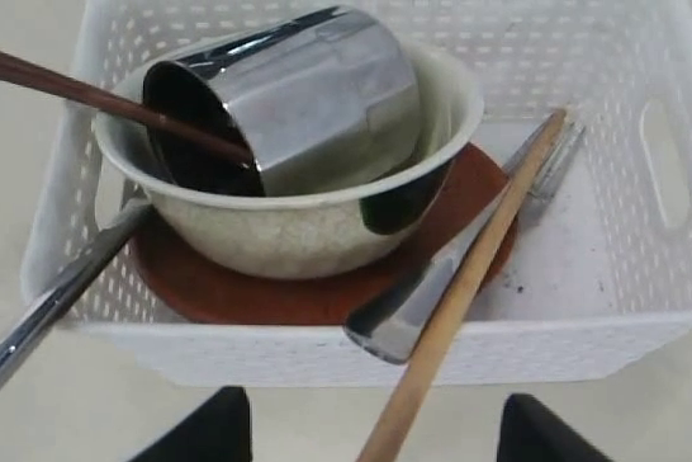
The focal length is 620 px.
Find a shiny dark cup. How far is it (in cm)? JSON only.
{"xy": [298, 88], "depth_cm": 19.2}
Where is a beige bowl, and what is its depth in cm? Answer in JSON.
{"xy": [298, 227], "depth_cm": 17.5}
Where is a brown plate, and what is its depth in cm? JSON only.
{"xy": [273, 297], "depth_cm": 21.0}
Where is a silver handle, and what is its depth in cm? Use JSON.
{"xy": [31, 329], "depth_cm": 16.0}
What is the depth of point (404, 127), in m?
0.218
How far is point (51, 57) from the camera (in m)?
0.336
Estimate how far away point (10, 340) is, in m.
0.156
